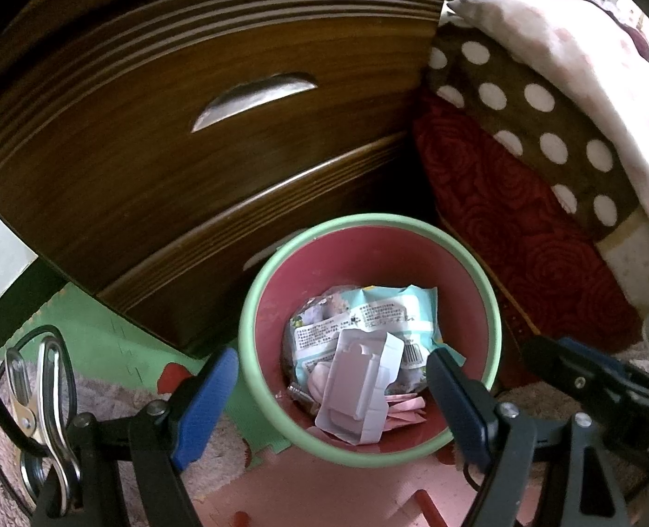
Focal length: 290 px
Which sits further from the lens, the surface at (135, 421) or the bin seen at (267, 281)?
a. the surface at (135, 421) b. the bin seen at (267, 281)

b

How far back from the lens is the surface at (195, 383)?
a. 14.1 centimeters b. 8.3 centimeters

b

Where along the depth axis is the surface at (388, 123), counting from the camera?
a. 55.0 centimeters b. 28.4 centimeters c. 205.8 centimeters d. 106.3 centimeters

b

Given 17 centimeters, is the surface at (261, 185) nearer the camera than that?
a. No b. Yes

a

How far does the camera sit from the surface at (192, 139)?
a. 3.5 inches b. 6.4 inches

b

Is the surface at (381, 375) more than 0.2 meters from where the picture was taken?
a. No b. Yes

b

